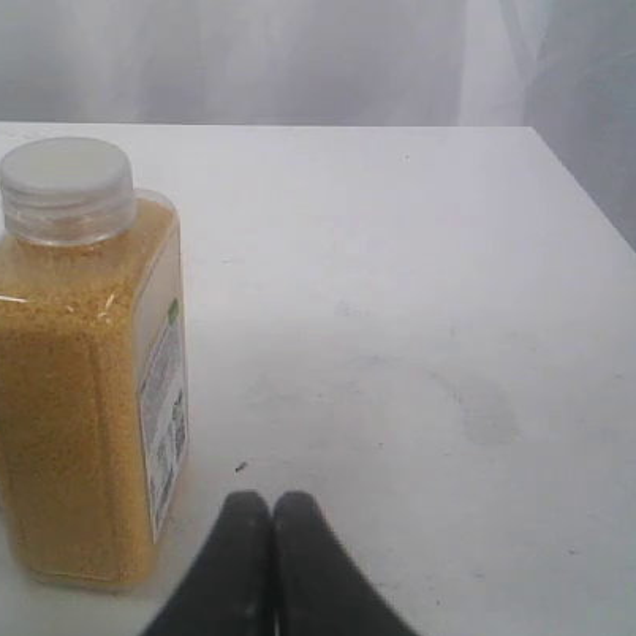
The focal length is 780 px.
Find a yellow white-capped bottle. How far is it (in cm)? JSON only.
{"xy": [78, 382], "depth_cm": 24.1}
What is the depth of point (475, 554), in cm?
32.3
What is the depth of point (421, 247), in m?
0.527
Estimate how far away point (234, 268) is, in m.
0.502
